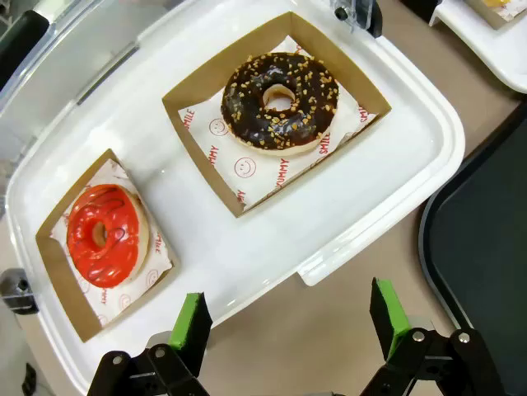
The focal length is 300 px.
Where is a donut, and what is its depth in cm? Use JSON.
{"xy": [291, 131], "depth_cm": 20.9}
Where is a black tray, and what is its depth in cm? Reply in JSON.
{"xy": [473, 230], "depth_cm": 20.9}
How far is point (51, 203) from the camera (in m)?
0.29
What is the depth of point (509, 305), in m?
0.19
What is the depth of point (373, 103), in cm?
22.0
